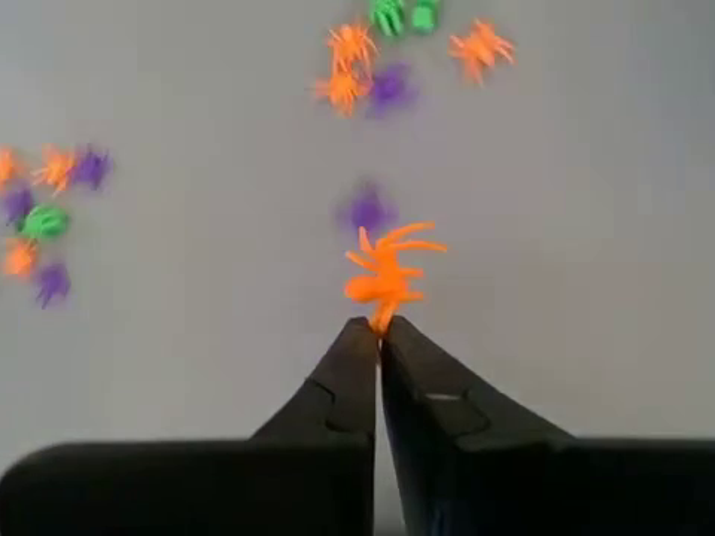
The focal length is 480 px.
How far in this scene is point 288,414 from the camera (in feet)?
0.212

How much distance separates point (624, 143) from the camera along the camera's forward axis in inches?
9.88

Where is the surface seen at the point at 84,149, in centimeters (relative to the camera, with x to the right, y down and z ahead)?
(-18.0, -7.8, 30.5)

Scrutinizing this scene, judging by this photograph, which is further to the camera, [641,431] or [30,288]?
[30,288]

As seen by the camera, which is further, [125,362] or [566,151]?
[125,362]

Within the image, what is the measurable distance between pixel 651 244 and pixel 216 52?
10.42 inches

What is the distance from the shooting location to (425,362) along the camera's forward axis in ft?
0.272

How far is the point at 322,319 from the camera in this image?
0.889ft

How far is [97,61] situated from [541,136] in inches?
11.05

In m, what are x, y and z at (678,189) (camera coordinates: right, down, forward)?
(0.155, -0.038, 0.245)

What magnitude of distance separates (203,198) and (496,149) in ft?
0.558

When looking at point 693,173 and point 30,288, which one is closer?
point 693,173

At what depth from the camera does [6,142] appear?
317 mm

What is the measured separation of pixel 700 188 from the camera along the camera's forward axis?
0.244 meters

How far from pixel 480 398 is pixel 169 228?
0.856 ft

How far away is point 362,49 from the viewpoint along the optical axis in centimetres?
27.5

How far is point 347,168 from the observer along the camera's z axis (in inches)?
10.80

